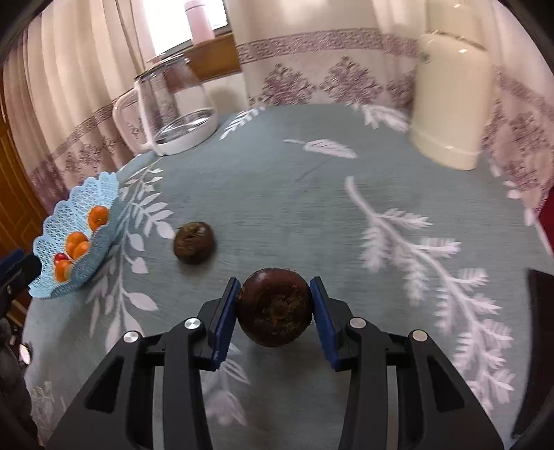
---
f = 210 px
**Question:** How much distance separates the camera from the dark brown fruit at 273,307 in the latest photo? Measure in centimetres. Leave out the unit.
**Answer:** 10.0

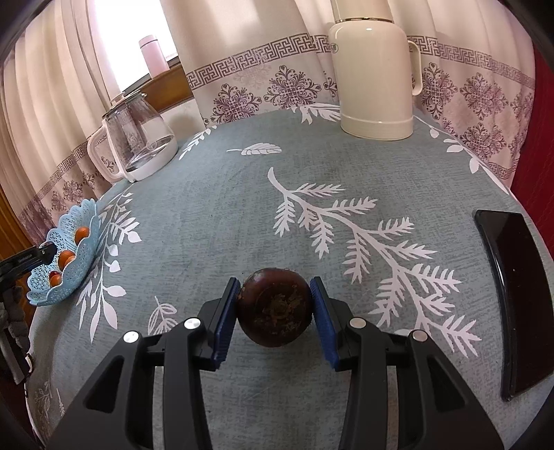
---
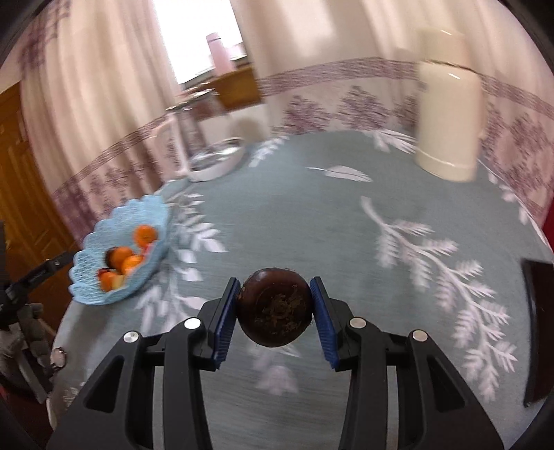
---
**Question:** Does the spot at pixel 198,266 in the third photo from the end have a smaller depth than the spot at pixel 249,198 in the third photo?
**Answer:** Yes

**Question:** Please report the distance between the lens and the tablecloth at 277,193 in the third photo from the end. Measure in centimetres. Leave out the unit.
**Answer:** 21.9

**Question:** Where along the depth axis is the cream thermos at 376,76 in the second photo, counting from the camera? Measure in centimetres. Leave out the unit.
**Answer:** 20.6

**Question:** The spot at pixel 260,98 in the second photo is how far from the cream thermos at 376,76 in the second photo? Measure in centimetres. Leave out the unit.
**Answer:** 35.2

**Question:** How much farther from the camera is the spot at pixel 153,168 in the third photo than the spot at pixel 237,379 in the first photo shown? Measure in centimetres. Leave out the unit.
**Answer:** 61.7

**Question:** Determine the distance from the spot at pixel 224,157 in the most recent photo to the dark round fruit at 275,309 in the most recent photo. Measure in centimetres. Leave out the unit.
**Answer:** 40.7

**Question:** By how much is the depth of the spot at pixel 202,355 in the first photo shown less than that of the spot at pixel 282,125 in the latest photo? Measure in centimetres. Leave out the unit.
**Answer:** 44.8

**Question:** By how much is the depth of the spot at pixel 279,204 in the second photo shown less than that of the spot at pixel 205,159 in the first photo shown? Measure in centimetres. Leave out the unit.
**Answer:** 9.9

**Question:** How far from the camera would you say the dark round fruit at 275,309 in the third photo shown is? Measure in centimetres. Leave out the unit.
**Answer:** 10.0

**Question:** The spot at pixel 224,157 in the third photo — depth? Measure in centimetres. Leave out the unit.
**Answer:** 44.0

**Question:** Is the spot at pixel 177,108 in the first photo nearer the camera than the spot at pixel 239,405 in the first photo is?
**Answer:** No

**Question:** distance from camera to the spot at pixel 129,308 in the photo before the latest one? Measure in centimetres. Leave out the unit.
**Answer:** 16.5

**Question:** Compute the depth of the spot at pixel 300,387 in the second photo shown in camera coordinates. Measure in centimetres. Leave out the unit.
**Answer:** 9.6

